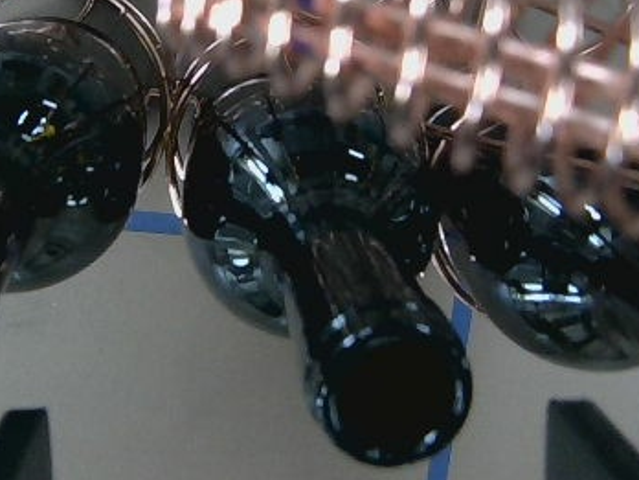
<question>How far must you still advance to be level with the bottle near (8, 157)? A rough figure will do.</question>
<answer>4cm</answer>
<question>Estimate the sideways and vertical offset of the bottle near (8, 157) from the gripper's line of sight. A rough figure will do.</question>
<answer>left: 6cm, then up: 4cm</answer>
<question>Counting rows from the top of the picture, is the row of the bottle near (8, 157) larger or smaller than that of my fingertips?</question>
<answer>smaller</answer>
